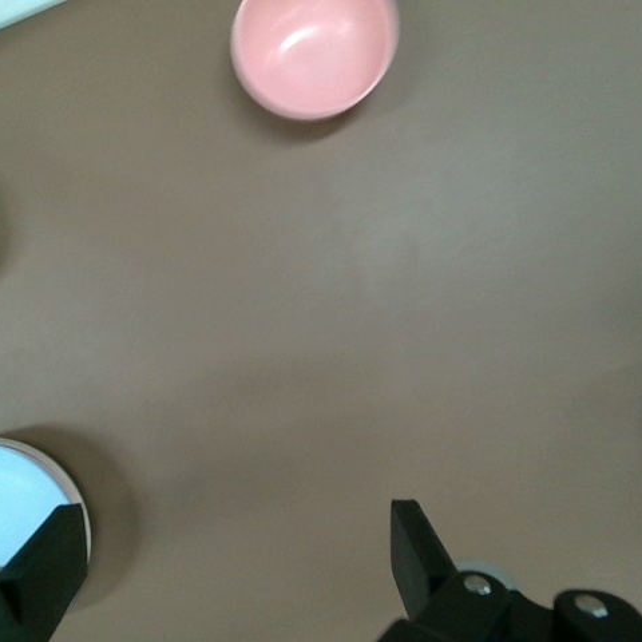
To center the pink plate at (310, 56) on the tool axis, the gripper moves 4.9 cm right and 26.7 cm up.
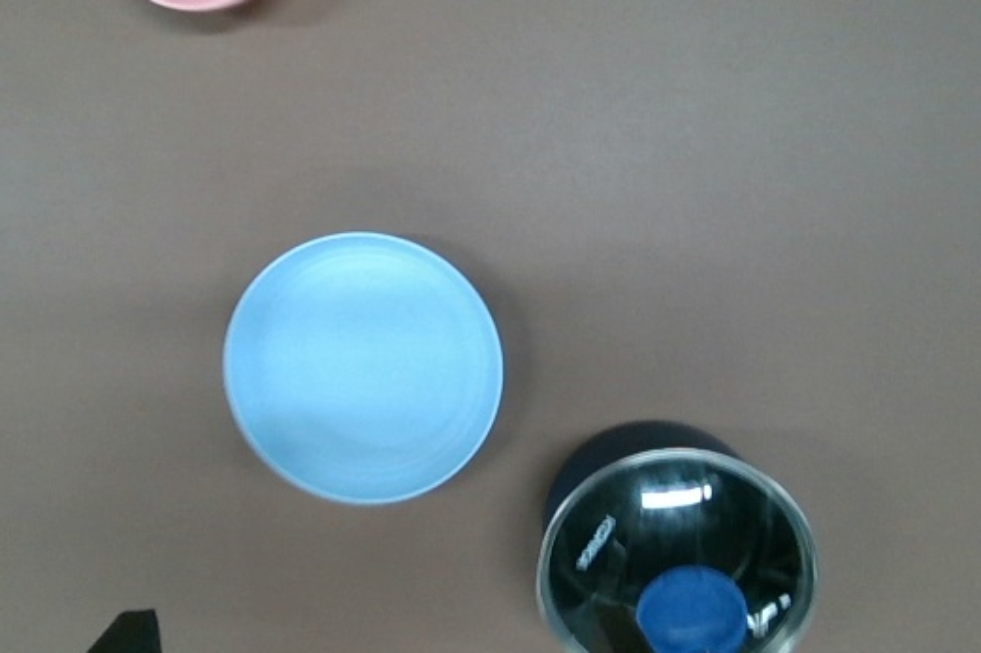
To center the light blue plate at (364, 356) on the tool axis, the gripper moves 3.0 cm left and 1.4 cm up.
